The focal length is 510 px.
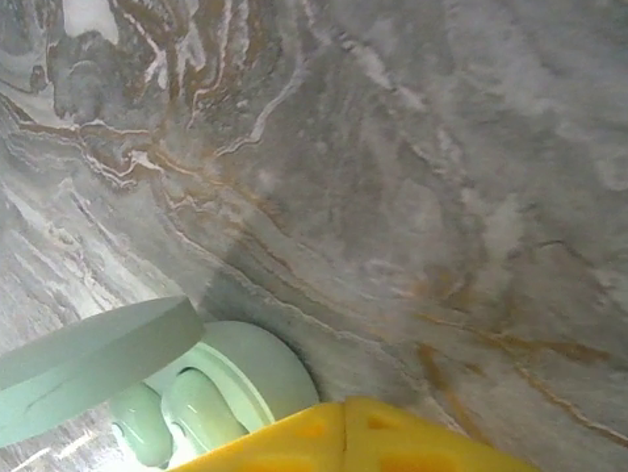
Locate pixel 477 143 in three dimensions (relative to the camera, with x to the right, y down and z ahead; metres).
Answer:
(0.024, -0.013, 0.072)

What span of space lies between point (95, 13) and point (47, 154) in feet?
0.164

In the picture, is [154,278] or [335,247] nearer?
[335,247]

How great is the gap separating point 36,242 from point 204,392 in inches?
4.01

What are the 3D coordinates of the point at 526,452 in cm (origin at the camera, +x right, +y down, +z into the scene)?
(3.5, 3.6, 8.3)

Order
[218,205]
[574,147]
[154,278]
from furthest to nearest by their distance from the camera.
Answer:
[154,278]
[218,205]
[574,147]

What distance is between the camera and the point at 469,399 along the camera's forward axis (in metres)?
0.087

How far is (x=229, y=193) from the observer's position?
10.8 centimetres

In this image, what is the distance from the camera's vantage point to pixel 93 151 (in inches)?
5.31

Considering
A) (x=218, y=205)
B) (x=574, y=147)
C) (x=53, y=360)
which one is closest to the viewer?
(x=574, y=147)

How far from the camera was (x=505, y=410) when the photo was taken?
0.272 feet

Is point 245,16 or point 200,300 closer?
point 245,16

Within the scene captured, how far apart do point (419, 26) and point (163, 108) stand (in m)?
0.062

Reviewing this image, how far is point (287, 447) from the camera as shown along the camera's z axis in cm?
7.3

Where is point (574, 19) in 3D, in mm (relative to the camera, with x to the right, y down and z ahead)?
(32, -26, 60)

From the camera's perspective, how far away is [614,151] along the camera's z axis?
62mm

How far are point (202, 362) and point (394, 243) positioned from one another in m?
0.047

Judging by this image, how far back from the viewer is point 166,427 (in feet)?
0.377

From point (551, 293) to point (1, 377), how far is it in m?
0.090

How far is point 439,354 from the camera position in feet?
0.288

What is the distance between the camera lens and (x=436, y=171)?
0.255ft

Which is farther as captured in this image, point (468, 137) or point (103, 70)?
point (103, 70)

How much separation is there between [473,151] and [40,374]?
74 millimetres
